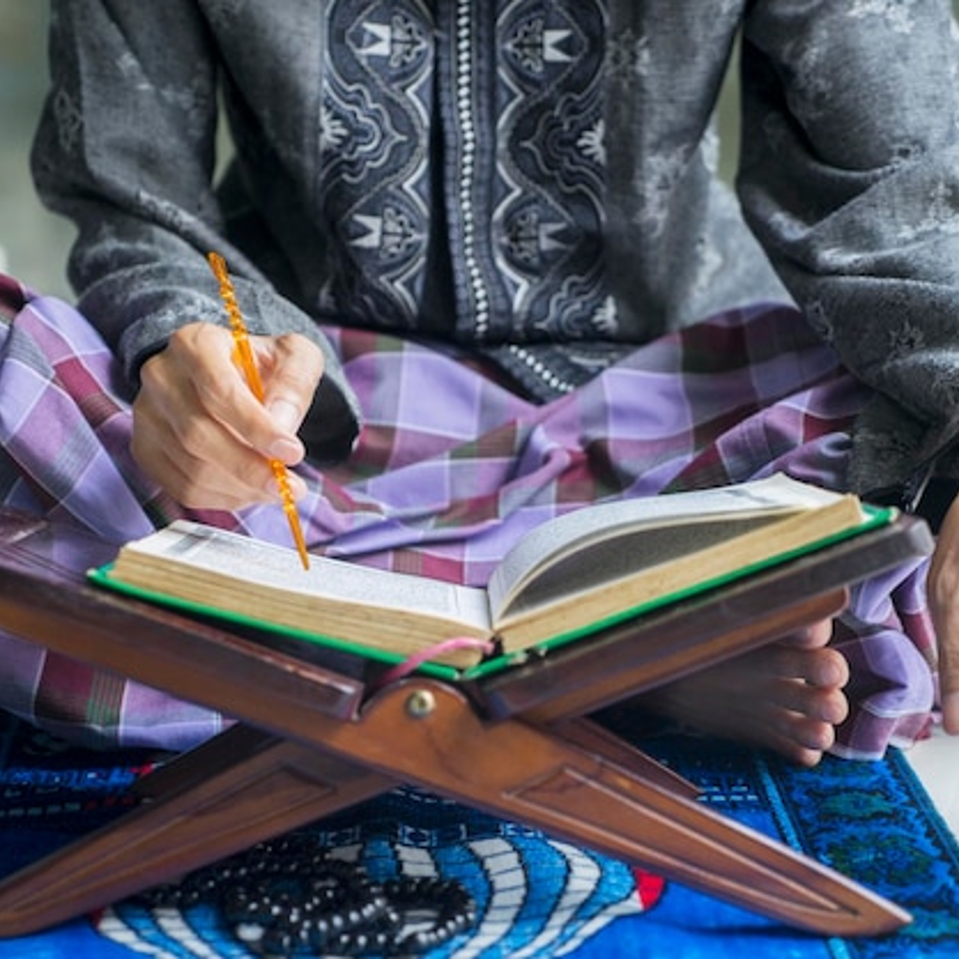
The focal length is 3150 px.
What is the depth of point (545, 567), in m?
1.298
